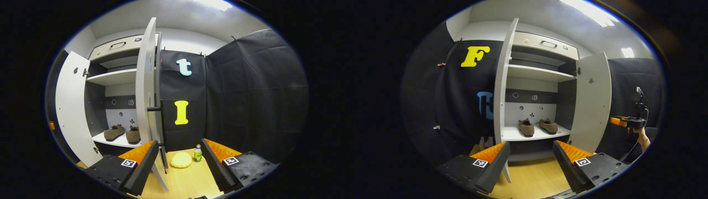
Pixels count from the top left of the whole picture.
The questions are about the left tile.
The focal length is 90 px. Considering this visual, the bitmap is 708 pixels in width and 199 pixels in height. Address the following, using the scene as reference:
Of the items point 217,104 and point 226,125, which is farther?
point 217,104

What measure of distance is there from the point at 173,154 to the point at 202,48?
1.837 m

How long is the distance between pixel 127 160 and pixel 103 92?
2.626ft

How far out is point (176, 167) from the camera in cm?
52.3

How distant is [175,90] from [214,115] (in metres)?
0.613

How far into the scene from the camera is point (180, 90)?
1.118 m

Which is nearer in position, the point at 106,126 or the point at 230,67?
the point at 106,126

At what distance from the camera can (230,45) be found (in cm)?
62.4

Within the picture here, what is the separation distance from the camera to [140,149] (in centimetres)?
10.1

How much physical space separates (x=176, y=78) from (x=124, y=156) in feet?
3.683

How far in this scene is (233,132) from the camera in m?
0.714

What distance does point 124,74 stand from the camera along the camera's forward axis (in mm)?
426

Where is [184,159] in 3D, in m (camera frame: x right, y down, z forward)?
(0.050, 0.541, 0.577)

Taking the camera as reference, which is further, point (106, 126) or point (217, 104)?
point (217, 104)

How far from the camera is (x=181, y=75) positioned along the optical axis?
1120 millimetres

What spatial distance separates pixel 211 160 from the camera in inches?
3.12

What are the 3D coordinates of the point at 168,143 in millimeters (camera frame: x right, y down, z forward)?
(-128, 670, 1104)
